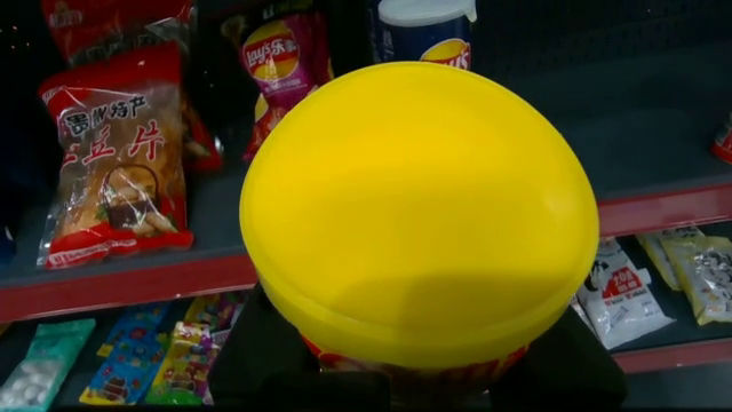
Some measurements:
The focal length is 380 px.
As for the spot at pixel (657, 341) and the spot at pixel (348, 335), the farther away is the spot at pixel (657, 341).
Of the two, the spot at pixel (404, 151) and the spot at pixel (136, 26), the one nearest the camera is the spot at pixel (404, 151).
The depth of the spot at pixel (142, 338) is 76 cm.
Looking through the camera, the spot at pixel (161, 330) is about 77 cm away.
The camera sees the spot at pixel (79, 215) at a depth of 40 cm.
